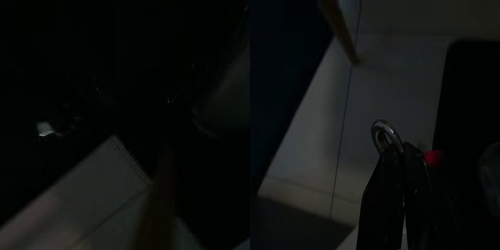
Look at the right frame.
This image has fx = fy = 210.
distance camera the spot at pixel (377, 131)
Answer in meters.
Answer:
0.110 m
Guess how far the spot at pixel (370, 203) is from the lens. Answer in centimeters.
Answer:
6.9 cm
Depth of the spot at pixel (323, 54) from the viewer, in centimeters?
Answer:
74.1 cm
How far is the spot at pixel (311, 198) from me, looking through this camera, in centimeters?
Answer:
75.0 cm
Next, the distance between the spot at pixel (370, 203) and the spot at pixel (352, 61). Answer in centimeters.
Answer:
66.0 cm
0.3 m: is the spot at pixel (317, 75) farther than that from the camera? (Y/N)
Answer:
Y
